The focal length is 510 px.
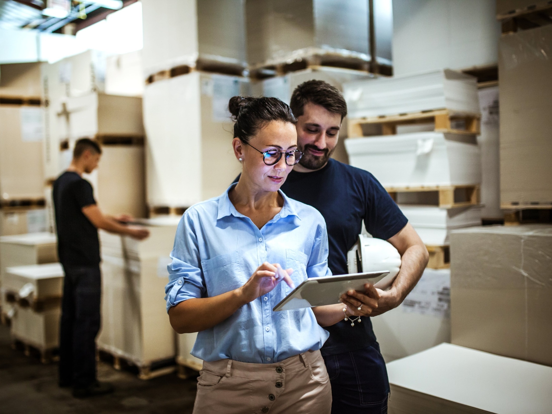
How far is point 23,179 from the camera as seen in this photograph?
7.26 metres

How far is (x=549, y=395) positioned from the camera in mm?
2378

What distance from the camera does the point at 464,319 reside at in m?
3.07

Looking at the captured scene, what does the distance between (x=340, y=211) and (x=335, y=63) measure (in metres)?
2.34

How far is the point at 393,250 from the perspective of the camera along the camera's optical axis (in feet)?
6.65

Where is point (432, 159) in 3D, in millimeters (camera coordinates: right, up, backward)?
(1036, 315, -3389)

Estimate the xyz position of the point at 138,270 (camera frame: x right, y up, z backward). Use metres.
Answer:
(-1.21, -0.56, -4.49)

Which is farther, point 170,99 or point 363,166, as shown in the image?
point 170,99

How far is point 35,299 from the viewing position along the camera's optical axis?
516 centimetres

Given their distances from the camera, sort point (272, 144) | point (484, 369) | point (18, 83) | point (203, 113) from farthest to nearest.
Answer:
point (18, 83) → point (203, 113) → point (484, 369) → point (272, 144)

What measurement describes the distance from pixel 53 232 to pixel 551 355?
608 cm

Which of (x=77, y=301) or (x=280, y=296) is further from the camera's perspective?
(x=77, y=301)

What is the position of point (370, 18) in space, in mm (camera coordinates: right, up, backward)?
(779, 1553, -4219)

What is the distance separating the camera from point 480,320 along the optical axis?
3000 millimetres

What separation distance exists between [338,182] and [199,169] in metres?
2.53

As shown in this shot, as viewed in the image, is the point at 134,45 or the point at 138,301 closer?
the point at 138,301

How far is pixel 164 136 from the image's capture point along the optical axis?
4.89 m

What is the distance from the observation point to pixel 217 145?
180 inches

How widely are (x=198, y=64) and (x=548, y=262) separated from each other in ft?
10.6

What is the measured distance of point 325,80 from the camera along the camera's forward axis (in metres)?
3.87

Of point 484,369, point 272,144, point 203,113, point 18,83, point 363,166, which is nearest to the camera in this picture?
point 272,144

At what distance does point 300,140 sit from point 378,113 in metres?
1.72

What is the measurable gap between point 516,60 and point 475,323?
163cm
